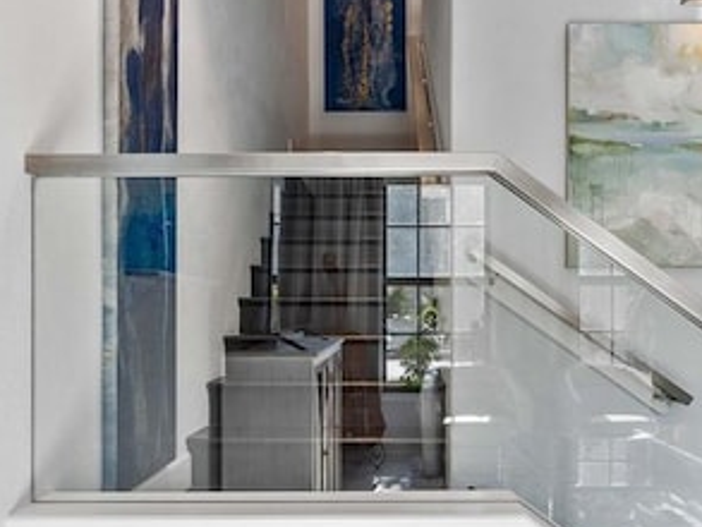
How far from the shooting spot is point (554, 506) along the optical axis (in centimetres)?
189

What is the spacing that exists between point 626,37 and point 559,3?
11.5 inches

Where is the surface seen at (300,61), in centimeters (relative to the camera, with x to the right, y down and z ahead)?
(-35, -152, 618)

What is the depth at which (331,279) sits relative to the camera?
1.94 meters

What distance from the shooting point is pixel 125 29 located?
2.40m

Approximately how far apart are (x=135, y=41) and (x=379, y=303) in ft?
3.83

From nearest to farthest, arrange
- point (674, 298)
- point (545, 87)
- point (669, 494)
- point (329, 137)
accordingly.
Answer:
point (674, 298) < point (669, 494) < point (545, 87) < point (329, 137)

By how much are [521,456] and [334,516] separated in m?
0.47

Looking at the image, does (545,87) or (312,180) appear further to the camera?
(545,87)

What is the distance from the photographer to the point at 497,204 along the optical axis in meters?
1.87

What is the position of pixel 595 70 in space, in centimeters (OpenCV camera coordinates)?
(95, -74, 302)

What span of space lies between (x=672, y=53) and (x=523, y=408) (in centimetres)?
179

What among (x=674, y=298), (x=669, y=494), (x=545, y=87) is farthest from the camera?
(x=545, y=87)

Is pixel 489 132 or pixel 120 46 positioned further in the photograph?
pixel 489 132

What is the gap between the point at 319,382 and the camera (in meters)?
1.91

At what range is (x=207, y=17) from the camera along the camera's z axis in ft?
11.4

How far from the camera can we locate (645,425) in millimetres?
2133

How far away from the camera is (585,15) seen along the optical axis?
3.06 meters

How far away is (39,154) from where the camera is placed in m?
1.92

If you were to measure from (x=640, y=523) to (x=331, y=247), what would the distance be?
112 centimetres

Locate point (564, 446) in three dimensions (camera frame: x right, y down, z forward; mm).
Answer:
(552, 473, 1977)

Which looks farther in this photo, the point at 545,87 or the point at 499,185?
the point at 545,87

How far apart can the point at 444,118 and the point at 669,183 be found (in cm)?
114
